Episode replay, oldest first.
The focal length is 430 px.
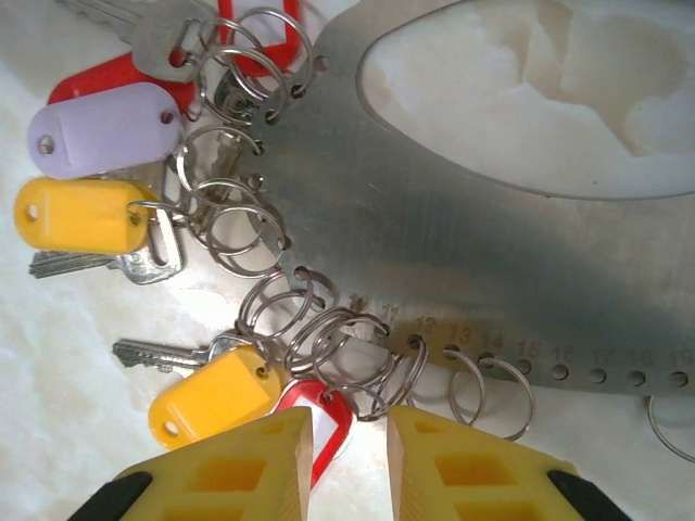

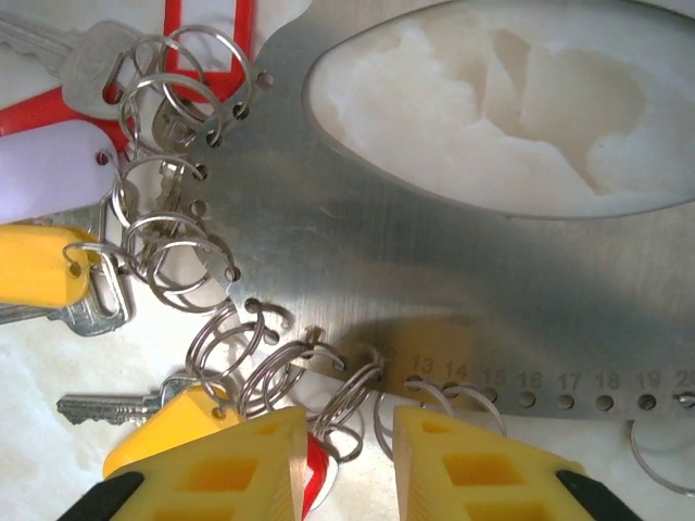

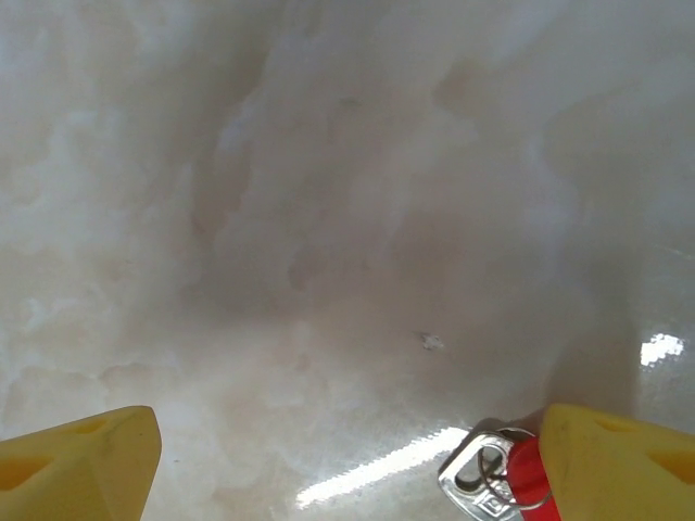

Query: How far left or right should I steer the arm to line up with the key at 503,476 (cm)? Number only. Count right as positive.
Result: 3.7
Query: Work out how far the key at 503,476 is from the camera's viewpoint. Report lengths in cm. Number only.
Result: 10.3
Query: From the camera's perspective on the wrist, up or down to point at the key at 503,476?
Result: down
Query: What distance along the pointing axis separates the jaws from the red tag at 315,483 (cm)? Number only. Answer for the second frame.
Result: 0.9
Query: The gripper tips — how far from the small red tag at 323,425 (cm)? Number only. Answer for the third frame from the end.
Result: 3.2
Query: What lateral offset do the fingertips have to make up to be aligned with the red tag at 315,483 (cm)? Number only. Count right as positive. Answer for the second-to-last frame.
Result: -0.9
